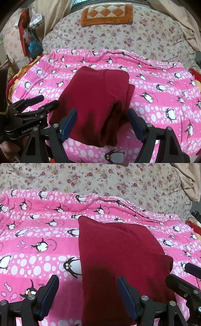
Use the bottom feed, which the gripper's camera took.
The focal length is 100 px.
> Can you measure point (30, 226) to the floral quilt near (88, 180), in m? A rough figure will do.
0.35 m
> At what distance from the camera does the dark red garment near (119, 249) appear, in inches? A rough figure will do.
7 in
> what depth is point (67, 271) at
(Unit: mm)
201 mm
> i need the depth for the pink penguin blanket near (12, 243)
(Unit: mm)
230 mm
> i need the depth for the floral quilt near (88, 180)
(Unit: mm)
451 mm
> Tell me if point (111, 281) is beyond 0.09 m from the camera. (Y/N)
Y
